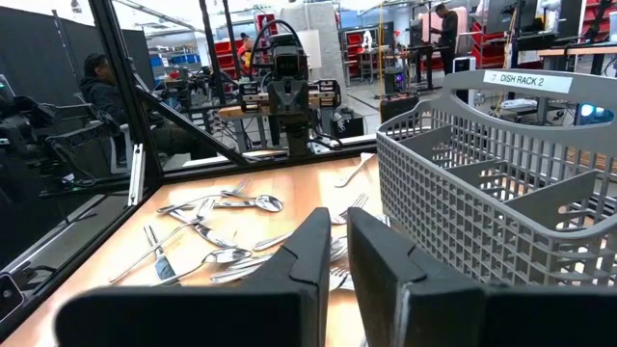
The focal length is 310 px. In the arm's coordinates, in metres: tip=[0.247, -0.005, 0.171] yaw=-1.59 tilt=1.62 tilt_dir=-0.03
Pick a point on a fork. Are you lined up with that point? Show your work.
Fork: at (337, 218)
Where the gripper would land if it went straight down: below the image
Gap right in the image ≈ 0.015 m
Gap up in the image ≈ 0.318 m
Image right, in the arm's axes = (cos(yaw), sin(yaw)) = (cos(-1.59), sin(-1.59)) = (-0.019, -1.000)
Image up, in the arm's axes = (-sin(yaw), cos(yaw)) = (1.000, -0.019)
Move = gap right · image right + gap up · image up = 0.015 · (-0.019, -1.000) + 0.318 · (1.000, -0.019) = (0.318, -0.021) m
Target = tip + move = (0.247, -0.005) + (0.318, -0.021) = (0.565, -0.026) m
Length of the move = √(0.318² + (-0.021)²) = 0.319 m
Lined up (within 0.02 m)? 0.319 ≥ 0.02, so no
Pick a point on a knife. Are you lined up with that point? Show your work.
Knife: at (166, 273)
Where the gripper would land if it went straight down: below the image
Gap right in the image ≈ -0.206 m
Gap up in the image ≈ 0.231 m
Image right, in the arm's axes = (cos(yaw), sin(yaw)) = (cos(-1.59), sin(-1.59)) = (-0.019, -1.000)
Image up, in the arm's axes = (-sin(yaw), cos(yaw)) = (1.000, -0.019)
Move = gap right · image right + gap up · image up = -0.206 · (-0.019, -1.000) + 0.231 · (1.000, -0.019) = (0.235, 0.202) m
Target = tip + move = (0.247, -0.005) + (0.235, 0.202) = (0.482, 0.197) m
Length of the move = √(0.235² + 0.202²) = 0.310 m
Lined up (within 0.02 m)? 0.310 ≥ 0.02, so no
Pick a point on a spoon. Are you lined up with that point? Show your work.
Spoon: at (264, 201)
Where the gripper would land if it went straight down: below the image
Gap right in the image ≈ -0.103 m
Gap up in the image ≈ 0.397 m
Image right, in the arm's axes = (cos(yaw), sin(yaw)) = (cos(-1.59), sin(-1.59)) = (-0.019, -1.000)
Image up, in the arm's axes = (-sin(yaw), cos(yaw)) = (1.000, -0.019)
Move = gap right · image right + gap up · image up = -0.103 · (-0.019, -1.000) + 0.397 · (1.000, -0.019) = (0.399, 0.095) m
Target = tip + move = (0.247, -0.005) + (0.399, 0.095) = (0.646, 0.090) m
Length of the move = √(0.399² + 0.095²) = 0.410 m
Lined up (within 0.02 m)? 0.410 ≥ 0.02, so no
